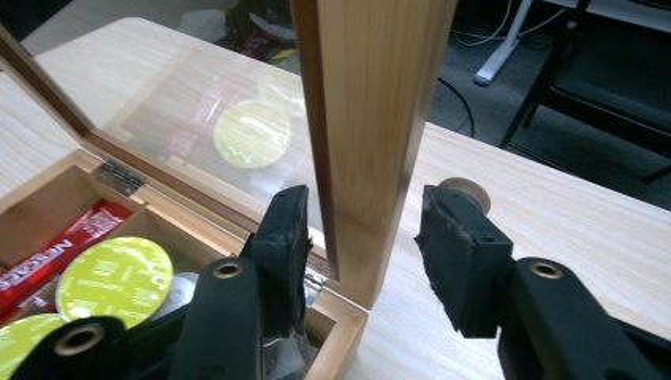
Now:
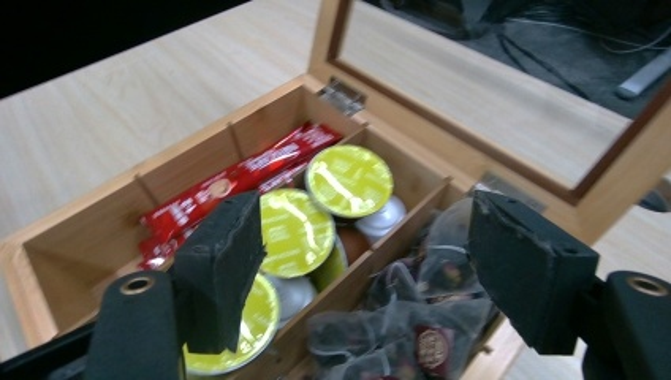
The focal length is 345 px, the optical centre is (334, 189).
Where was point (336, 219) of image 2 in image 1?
hidden
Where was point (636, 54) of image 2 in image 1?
[484, 45]
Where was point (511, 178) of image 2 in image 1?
hidden
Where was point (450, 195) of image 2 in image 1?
hidden
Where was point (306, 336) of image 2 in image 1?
out of view
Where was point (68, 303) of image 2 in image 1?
out of view
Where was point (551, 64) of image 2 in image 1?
hidden
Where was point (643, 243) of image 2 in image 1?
hidden
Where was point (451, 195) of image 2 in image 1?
hidden
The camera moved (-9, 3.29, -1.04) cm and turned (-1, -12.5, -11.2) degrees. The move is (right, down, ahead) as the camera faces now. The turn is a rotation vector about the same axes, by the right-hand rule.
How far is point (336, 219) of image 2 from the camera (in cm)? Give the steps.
Match in image 1: hidden, so can't triangulate
Depth by eye ≈ 21.2 cm
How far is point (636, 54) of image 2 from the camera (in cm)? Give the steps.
Match in image 1: (484, 45)
Lens distortion: small
With the camera's turn undone = (484, 45) rotated by (1, 12.5, 11.2) degrees = (617, 61)
Parallax in x = 617 - 636 = -19 px
Pixels from centre = 617 - 334 = 283 px
Depth = (focal length · move right - pixels from centre · move ahead) / parallax = (345 · (-9) - 283 · (-1.04)) / (-19) = (-3105 - (-294.32)) / (-19) = -2810.68 / (-19) = 147.9 cm
